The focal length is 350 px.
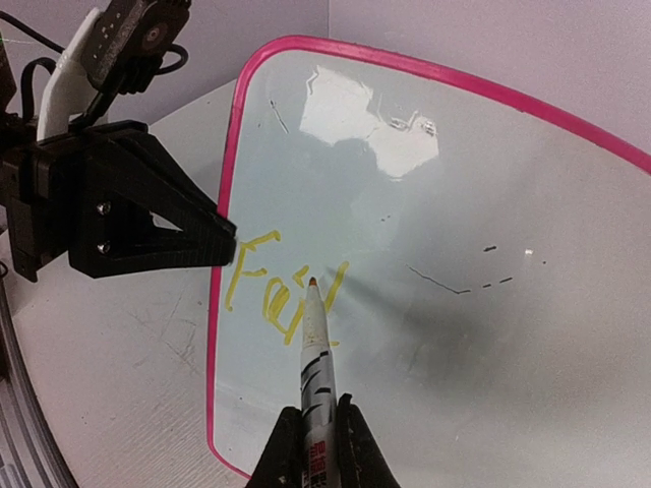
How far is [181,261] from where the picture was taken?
154 millimetres

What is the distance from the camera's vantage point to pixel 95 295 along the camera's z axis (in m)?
0.36

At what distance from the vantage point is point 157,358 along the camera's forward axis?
317mm

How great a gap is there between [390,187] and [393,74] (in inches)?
1.52

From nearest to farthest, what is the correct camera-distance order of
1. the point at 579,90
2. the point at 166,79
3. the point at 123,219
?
1. the point at 123,219
2. the point at 579,90
3. the point at 166,79

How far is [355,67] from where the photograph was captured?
10.7 centimetres

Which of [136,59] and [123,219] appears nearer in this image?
[136,59]

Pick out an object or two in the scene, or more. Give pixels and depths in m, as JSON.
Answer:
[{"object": "marker", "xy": [314, 351], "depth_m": 0.104}, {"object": "whiteboard", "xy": [488, 336], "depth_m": 0.123}]

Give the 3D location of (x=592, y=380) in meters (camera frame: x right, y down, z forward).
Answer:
(0.119, 0.058, 0.112)

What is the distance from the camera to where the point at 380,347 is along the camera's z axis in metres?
0.14

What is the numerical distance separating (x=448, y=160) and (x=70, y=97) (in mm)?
165

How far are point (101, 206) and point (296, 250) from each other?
0.300ft

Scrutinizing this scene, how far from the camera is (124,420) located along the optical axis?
0.28 m

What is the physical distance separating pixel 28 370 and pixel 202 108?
0.47m

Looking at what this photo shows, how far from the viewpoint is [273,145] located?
0.13 meters

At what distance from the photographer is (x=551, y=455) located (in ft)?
0.43

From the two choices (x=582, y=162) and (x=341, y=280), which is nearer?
(x=582, y=162)

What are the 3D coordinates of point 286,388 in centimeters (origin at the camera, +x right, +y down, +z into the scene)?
(-1.7, 7.6, 17.6)
